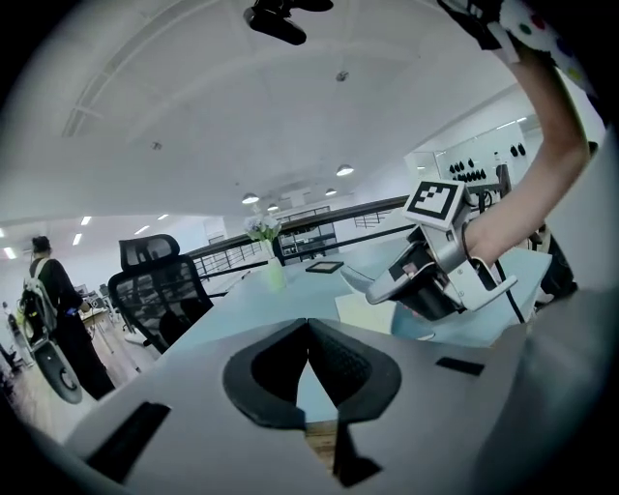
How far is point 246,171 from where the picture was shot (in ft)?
12.82

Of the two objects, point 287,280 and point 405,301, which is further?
point 287,280

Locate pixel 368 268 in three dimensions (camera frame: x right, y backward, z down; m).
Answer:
(0.233, -0.546, 0.086)

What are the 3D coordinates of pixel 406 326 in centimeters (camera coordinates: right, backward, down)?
(18.0, -21.9, 14.8)

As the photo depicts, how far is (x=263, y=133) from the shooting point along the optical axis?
274.3cm

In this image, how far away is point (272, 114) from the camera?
7.450 feet

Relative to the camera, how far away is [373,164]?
4.35m

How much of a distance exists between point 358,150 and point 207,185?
174.51 inches

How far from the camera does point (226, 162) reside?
3254mm

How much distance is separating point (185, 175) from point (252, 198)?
6.269ft

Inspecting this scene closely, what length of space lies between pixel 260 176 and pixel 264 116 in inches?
87.18

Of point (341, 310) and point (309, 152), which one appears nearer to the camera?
point (341, 310)

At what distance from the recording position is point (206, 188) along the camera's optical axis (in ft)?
11.10

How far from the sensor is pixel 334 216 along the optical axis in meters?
0.95

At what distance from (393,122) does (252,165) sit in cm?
378.2

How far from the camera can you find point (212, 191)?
3653 millimetres

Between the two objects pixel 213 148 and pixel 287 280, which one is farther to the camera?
pixel 213 148

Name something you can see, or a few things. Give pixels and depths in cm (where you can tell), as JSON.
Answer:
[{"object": "black office chair", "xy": [156, 289]}, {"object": "green vase", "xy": [275, 273], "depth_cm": 53.5}, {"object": "person", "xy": [48, 300]}]
